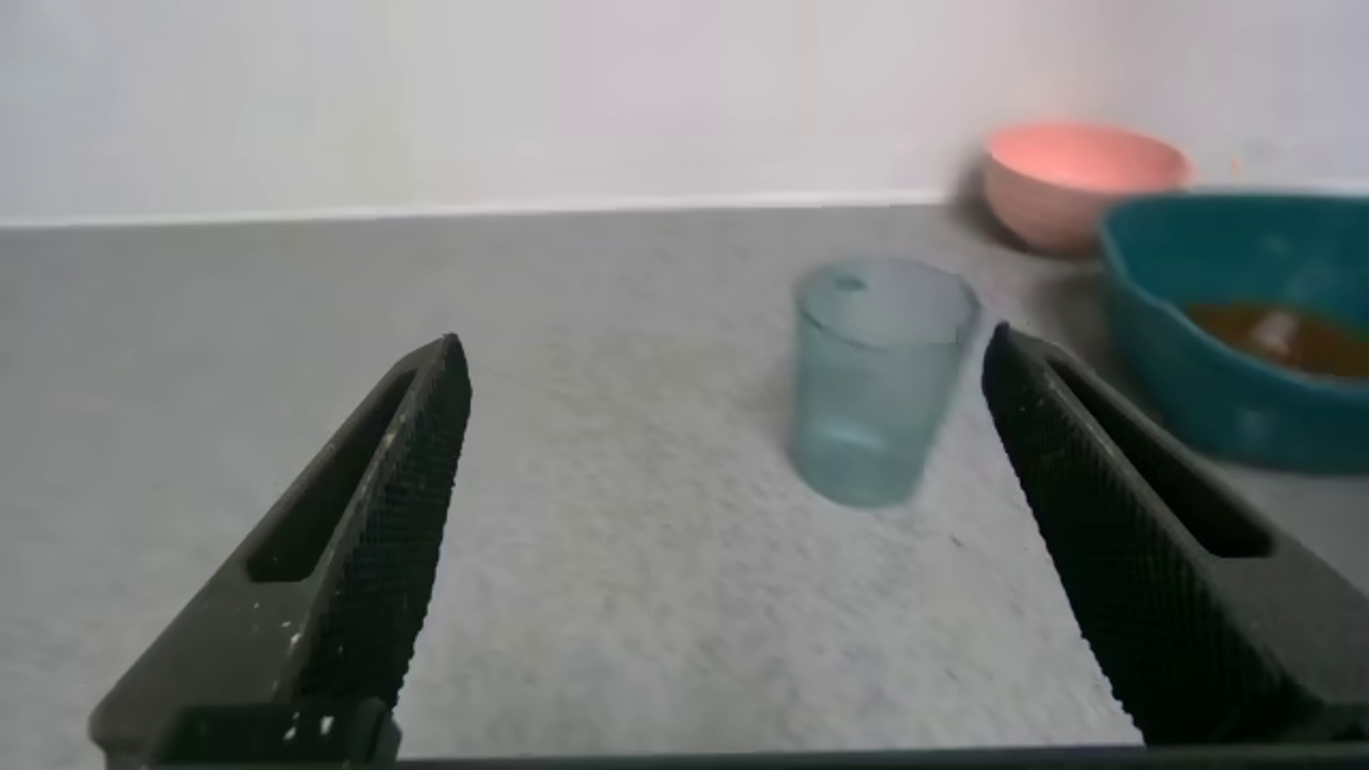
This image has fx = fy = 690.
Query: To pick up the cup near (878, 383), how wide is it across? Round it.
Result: Measured across, the cup near (878, 383) comes to 0.08 m.
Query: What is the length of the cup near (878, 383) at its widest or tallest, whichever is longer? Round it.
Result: Based on the photo, the length of the cup near (878, 383) is estimated at 0.13 m.
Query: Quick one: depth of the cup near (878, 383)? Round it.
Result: From the viewpoint of this photo, the cup near (878, 383) is 0.31 m away.
